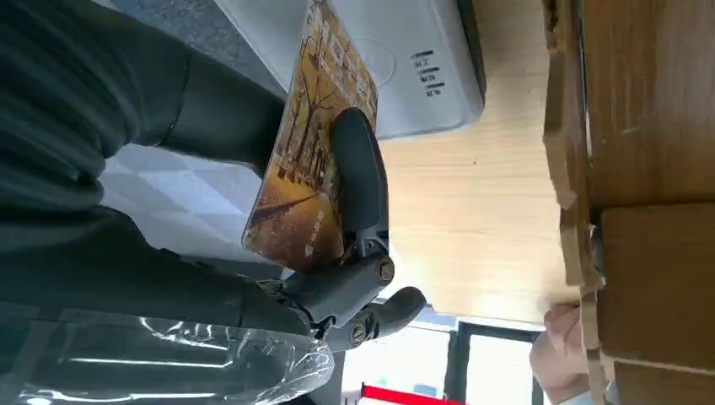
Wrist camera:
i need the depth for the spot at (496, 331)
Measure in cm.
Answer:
The spot at (496, 331) sits about 323.9 centimeters away.
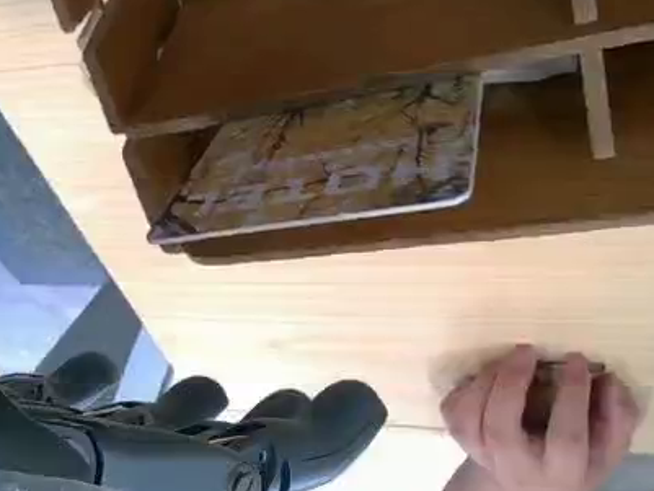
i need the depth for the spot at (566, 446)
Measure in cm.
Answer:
The spot at (566, 446) sits about 47.5 centimeters away.
